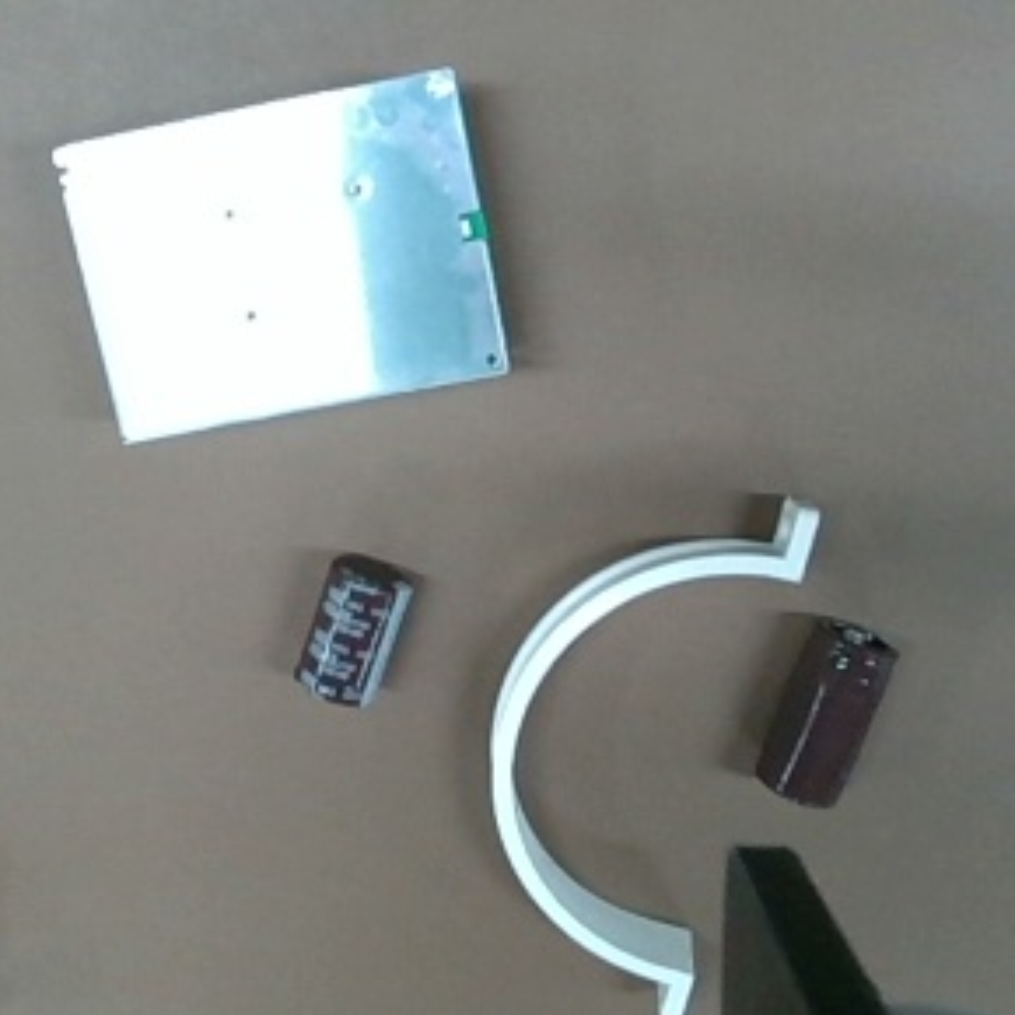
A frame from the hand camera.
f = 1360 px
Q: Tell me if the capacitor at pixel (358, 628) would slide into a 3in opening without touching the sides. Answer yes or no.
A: yes
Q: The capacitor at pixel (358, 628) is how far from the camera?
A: 46.7cm
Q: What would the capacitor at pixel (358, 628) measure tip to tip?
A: 5.1cm
